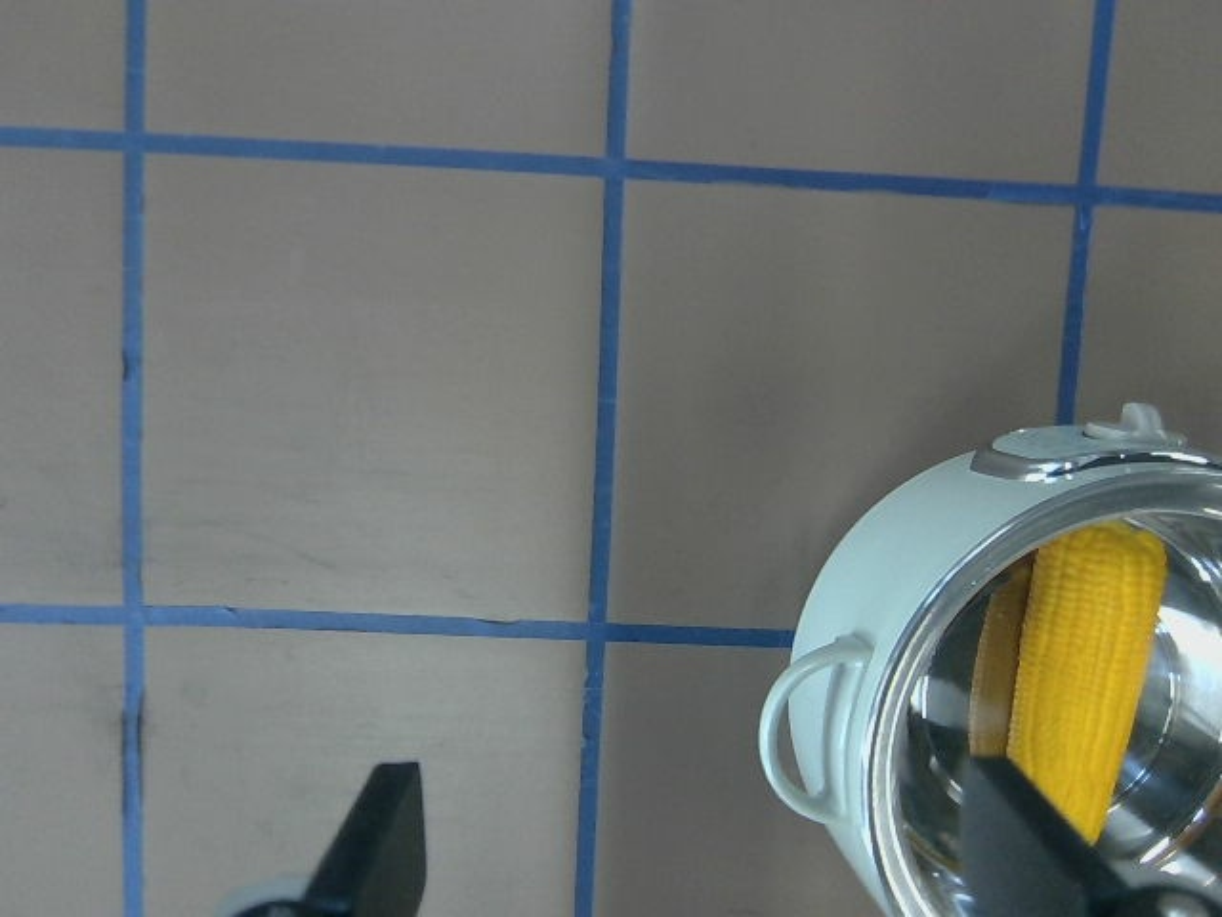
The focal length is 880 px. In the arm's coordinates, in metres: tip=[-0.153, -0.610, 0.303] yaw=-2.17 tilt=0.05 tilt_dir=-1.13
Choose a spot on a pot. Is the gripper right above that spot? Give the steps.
Pot: pixel (875, 682)
Spot straight below the gripper: (626, 534)
Offset right in the image ≈ 0.091 m
Offset up in the image ≈ -0.042 m
Image right, in the arm's axes = (cos(yaw), sin(yaw)) = (cos(-2.17), sin(-2.17)) = (-0.564, -0.826)
Image up, in the arm's axes = (-sin(yaw), cos(yaw)) = (0.826, -0.564)
Move = offset right * image right + offset up * image up = 0.091 * (-0.564, -0.826) + (-0.042) * (0.826, -0.564) = (-0.086, -0.051) m
Goal = tip + move = (-0.153, -0.610) + (-0.086, -0.051) = (-0.239, -0.661) m
Length of the move = sqrt((-0.086)^2 + (-0.051)^2) = 0.100 m
Lined up (within 0.02 m)? 0.100 >= 0.02, so no
